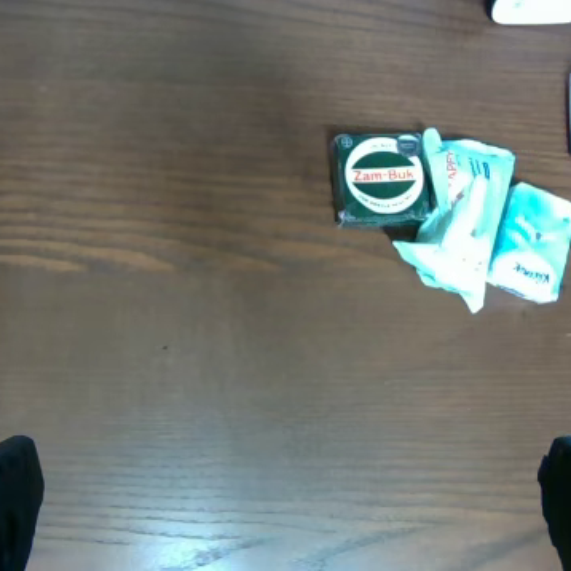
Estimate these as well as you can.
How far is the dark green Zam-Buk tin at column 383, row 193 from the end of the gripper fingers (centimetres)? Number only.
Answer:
29.1
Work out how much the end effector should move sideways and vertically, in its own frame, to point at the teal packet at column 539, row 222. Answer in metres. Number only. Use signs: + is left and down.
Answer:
[-0.179, 0.048]
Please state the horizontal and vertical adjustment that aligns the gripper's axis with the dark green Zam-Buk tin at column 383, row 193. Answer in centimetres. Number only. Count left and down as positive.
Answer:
[-6.8, 2.9]
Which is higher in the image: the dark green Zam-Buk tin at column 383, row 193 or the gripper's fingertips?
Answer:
the dark green Zam-Buk tin at column 383, row 193
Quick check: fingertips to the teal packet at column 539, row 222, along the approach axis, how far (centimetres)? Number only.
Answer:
27.5
